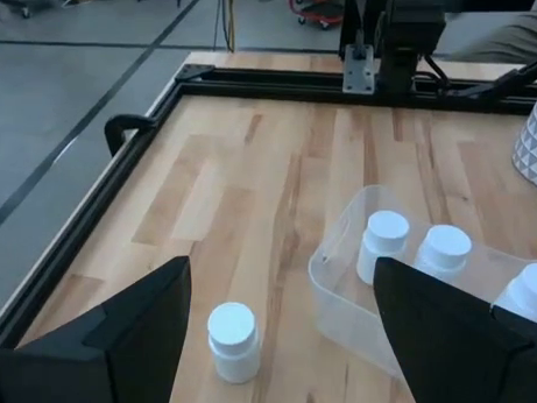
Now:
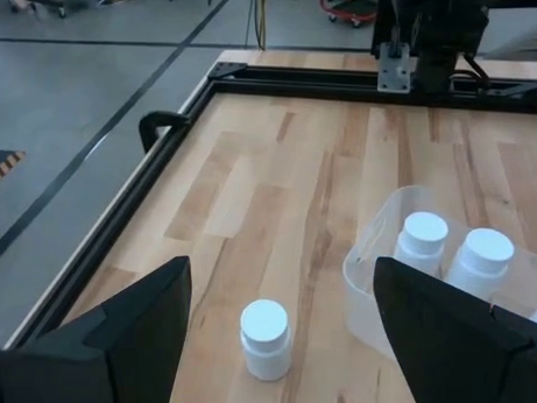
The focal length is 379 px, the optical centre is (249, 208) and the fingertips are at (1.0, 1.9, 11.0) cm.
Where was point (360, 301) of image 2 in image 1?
[327, 300]
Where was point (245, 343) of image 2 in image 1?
[213, 346]
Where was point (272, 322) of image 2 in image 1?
[239, 325]
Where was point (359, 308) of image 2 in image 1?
[327, 307]
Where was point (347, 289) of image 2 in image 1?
[313, 288]
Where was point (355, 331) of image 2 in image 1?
[324, 330]
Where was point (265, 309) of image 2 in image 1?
[232, 311]
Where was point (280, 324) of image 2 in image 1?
[247, 326]
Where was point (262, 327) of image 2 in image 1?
[229, 330]
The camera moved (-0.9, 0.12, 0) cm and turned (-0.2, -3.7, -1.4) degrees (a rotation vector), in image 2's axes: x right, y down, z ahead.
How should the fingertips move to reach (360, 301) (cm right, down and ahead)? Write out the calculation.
Same point in image 1: (327, 300)
Lens distortion: small
Corrected for the turn = (327, 300) rotated by (0.2, 3.7, 1.4) degrees = (351, 302)
Disparity in x = 351 - 360 = -9 px, too small to triangulate
Depth by eye ≈ 30.9 cm
Right of the camera = (x - centre x) * depth / focal length = (360 - 249) * 30.9 / 379 = 9.0 cm
Down from the camera = (y - centre y) * depth / focal length = (301 - 208) * 30.9 / 379 = 7.6 cm
From the fingertips = (right, down, depth) - fingertips = (9.0, 7.6, 30.9) - (1.0, 1.9, 11.0) = (8.0, 5.7, 19.9) cm
Is that point where the fingertips would close? no
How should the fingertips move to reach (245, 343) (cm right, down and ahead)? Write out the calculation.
Same point in image 1: (213, 346)
Lens distortion: small
Corrected for the turn = (213, 346) rotated by (0.2, 3.7, 1.4) degrees = (234, 343)
Disparity in x = 234 - 245 = -11 px
Pixels from centre = 234 - 249 = -15 px
Depth = (focal length * move right - pixels from centre * move ahead) / disparity = (379 * (-0.9) - (-15) * 0) / (-11) = (-341.1 - 0) / (-11) = -341.1 / (-11) = 31.0 cm
Right of the camera = (x - centre x) * depth / focal length = (245 - 249) * 31.0 / 379 = -0.3 cm
Down from the camera = (y - centre y) * depth / focal length = (343 - 208) * 31.0 / 379 = 11.0 cm
From the fingertips = (right, down, depth) - fingertips = (-0.3, 11.0, 31.0) - (1.0, 1.9, 11.0) = (-1.3, 9.1, 20.0) cm
Is that point where the fingertips would close? no
